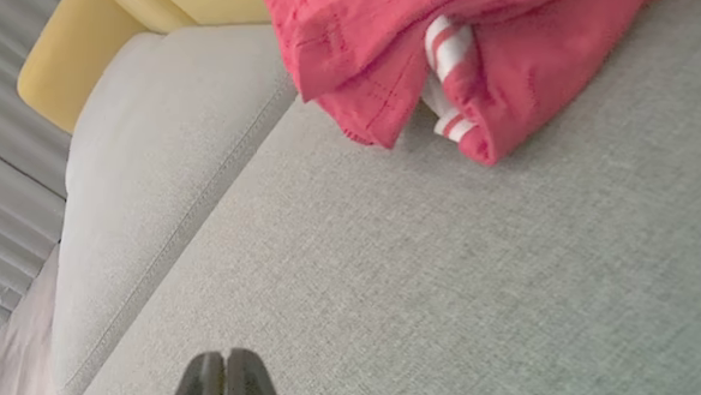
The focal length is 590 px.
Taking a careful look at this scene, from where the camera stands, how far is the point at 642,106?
206 millimetres

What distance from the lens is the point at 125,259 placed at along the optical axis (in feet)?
2.193

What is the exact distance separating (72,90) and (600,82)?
2881 mm

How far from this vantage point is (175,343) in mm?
329

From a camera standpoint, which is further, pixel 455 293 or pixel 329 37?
pixel 329 37

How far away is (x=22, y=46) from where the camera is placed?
336.0cm

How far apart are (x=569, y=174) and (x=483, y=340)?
0.059 m

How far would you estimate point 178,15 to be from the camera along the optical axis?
166.2 centimetres

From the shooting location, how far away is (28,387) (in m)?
2.127

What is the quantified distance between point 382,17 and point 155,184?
1.751ft

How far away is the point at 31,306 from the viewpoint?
3099 millimetres

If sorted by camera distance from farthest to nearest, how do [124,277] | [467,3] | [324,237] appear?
[124,277] > [324,237] > [467,3]

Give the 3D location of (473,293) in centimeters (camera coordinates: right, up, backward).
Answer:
(3.9, -3.1, -20.2)

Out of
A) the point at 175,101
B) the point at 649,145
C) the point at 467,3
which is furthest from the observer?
the point at 175,101

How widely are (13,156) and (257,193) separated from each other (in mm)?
3667

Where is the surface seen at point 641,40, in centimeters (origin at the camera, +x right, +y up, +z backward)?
(9.0, 4.8, -22.4)

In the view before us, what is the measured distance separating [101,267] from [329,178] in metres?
0.491

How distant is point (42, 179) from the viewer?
3.538 meters

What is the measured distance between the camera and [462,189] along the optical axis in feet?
0.775

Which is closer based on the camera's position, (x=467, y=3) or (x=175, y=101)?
(x=467, y=3)

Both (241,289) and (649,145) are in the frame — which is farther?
(241,289)

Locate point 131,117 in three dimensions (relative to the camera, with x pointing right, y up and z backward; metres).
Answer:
(-0.401, 0.154, -1.090)

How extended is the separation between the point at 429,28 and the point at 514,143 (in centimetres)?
4.9
